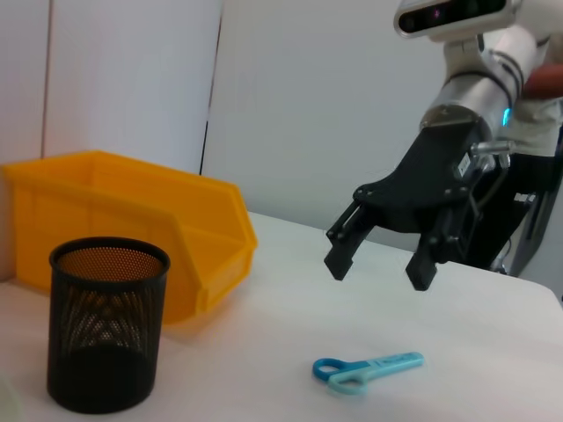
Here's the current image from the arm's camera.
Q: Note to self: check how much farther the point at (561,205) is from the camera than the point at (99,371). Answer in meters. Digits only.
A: 2.029
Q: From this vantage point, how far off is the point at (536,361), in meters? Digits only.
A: 0.568
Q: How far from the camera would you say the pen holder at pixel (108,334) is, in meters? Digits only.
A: 0.367
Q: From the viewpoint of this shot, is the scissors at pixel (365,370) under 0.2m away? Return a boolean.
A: false
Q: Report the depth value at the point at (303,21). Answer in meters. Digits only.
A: 0.856
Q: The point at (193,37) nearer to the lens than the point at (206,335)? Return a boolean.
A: false
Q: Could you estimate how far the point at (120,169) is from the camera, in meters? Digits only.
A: 0.612
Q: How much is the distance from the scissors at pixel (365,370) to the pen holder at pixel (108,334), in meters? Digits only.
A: 0.229
